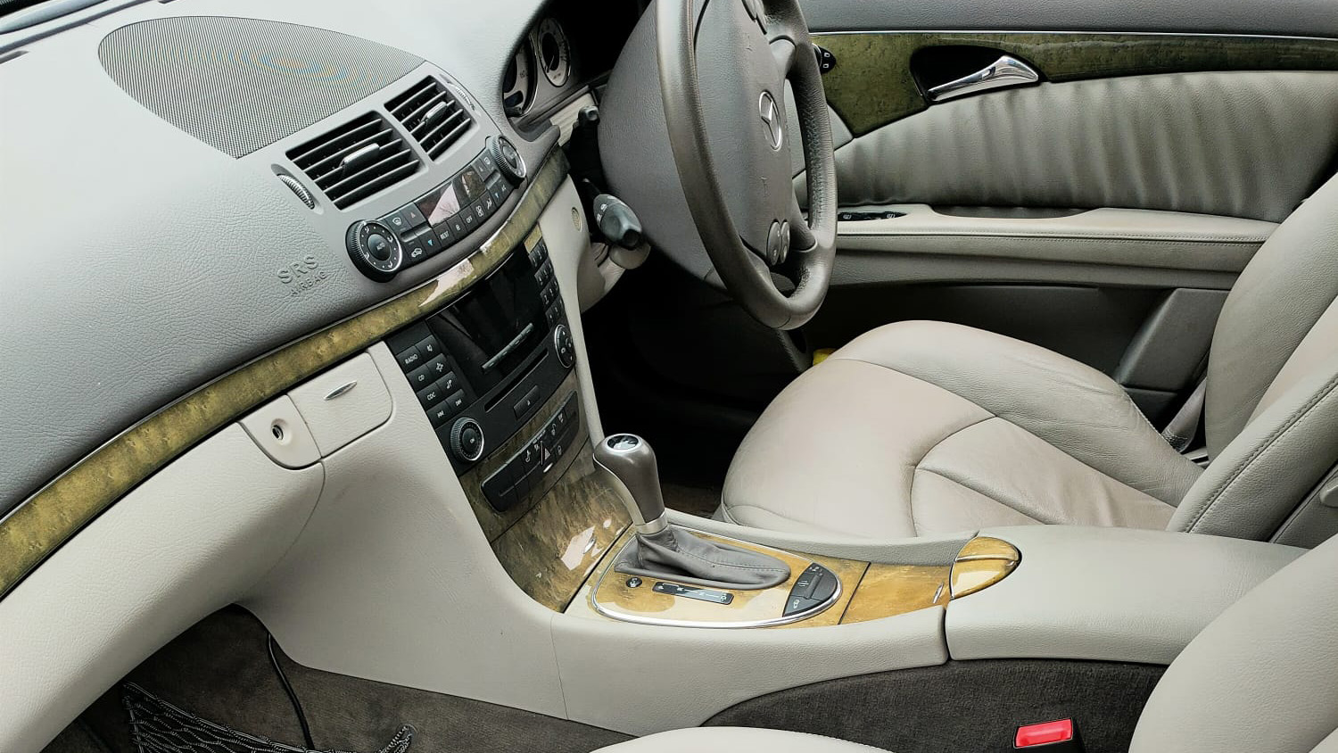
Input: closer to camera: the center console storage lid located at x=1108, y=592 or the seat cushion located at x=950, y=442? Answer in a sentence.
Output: Between the center console storage lid located at x=1108, y=592 and the seat cushion located at x=950, y=442, the one more in the foreground is the center console storage lid.
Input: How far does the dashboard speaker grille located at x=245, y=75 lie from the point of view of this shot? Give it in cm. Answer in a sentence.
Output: In this image, the depth of the dashboard speaker grille located at x=245, y=75 is roughly 146.1 cm.
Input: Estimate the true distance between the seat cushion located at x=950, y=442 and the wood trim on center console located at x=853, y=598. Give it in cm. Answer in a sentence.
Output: Between the seat cushion located at x=950, y=442 and the wood trim on center console located at x=853, y=598, the distance is 35.5 cm.
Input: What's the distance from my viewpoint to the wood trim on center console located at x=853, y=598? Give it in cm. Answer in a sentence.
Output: From the viewpoint of this photo, the wood trim on center console located at x=853, y=598 is 149.6 cm away.
